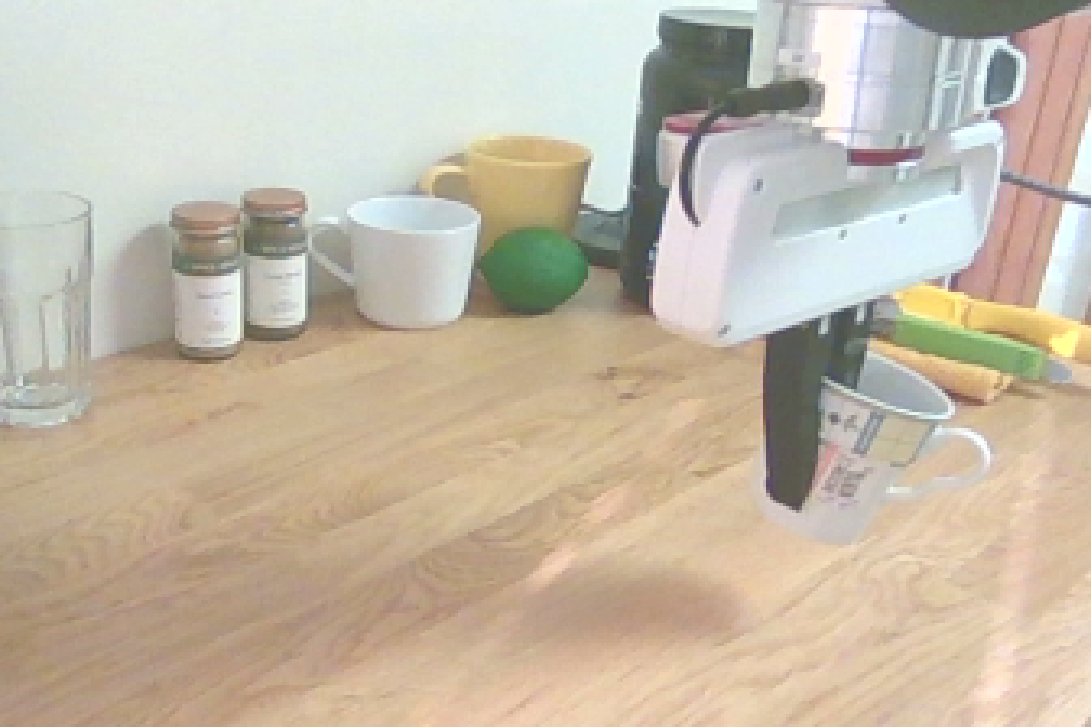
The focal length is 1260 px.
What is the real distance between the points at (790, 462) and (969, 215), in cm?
14.1
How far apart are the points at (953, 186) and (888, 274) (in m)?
0.054
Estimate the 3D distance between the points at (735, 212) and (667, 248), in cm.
3.3
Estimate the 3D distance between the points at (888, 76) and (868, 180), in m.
0.056
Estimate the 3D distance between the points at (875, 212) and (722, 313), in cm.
9.9
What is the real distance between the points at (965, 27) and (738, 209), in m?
0.110
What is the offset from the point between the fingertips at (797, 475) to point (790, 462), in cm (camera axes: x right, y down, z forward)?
-0.7, -0.7, -1.2
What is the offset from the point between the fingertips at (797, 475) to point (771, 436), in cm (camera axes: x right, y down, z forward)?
-1.5, -1.9, -0.9
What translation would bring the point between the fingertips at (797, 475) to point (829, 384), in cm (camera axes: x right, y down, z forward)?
0.6, -4.3, -3.0
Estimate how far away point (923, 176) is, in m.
0.555
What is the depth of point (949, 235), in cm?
57.9
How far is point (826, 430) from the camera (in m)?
0.583
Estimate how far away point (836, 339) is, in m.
0.561
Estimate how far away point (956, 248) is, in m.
0.587
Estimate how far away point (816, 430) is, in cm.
57.5
